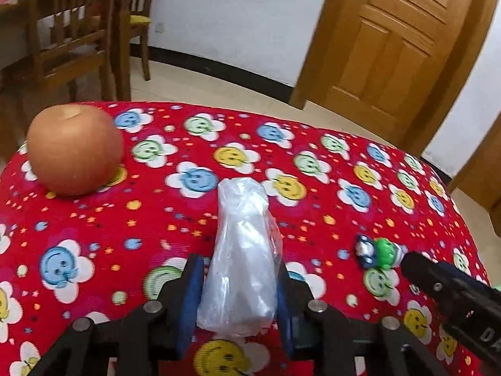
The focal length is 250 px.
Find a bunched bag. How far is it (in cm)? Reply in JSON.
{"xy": [241, 269], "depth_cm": 10.0}
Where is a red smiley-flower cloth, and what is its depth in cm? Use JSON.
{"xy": [321, 189], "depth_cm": 20.5}
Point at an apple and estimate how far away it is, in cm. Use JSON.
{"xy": [76, 149], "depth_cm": 13.1}
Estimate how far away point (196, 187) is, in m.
0.180
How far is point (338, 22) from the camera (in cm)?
118.5
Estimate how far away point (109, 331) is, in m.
0.066
